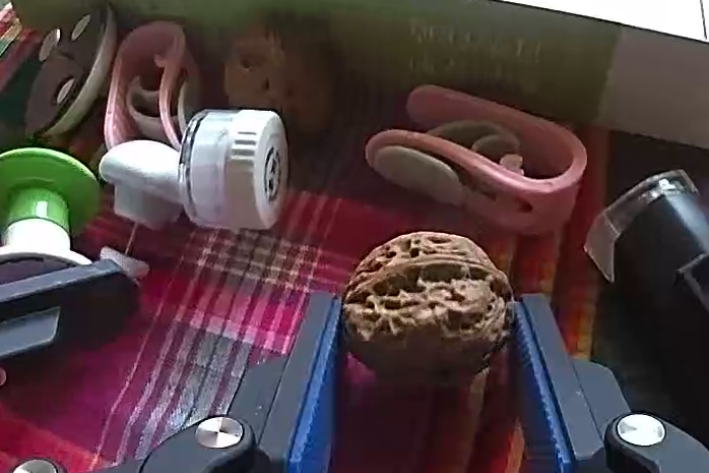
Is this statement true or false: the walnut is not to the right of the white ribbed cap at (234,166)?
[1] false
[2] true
1
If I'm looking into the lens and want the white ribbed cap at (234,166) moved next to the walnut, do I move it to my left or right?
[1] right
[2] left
2
